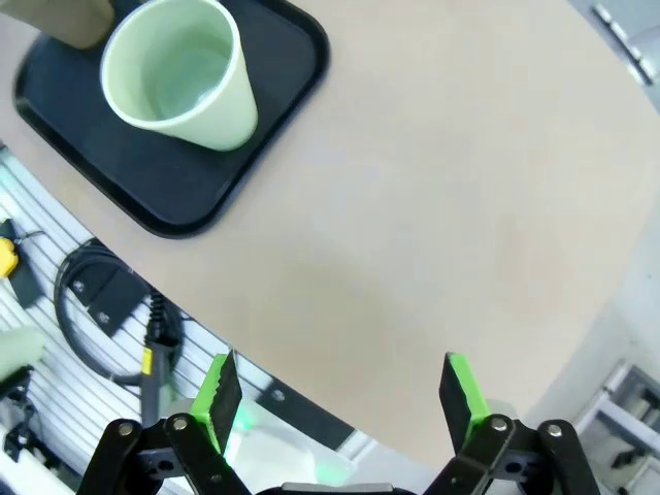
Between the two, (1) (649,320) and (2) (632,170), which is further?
(1) (649,320)

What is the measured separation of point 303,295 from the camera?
1.201ft

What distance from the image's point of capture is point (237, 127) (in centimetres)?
27.7

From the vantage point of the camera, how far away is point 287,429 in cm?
52.9

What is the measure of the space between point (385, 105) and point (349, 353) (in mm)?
251

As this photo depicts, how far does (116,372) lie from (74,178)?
0.336 m

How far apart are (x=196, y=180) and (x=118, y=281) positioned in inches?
9.82

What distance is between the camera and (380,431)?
0.388m

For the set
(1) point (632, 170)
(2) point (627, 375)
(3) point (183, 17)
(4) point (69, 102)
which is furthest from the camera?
(2) point (627, 375)

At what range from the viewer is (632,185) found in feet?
1.230

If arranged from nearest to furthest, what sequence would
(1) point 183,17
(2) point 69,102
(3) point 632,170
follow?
(1) point 183,17 < (2) point 69,102 < (3) point 632,170

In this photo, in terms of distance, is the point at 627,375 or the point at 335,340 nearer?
the point at 335,340

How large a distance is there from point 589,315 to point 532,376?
10.8 centimetres

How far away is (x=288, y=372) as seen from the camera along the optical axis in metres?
0.374

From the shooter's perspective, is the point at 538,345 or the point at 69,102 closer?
the point at 69,102

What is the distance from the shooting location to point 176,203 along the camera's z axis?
0.344 meters

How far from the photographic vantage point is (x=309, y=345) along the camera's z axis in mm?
372

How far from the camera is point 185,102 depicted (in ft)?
0.995

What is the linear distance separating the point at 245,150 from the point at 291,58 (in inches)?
4.05

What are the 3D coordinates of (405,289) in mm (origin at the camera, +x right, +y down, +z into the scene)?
(73, 31, 371)

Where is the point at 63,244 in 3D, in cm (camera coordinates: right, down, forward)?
(-41.9, -2.0, 47.9)

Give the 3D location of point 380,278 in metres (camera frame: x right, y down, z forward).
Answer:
(0.047, 0.021, 0.368)

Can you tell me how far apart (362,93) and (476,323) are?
0.875ft
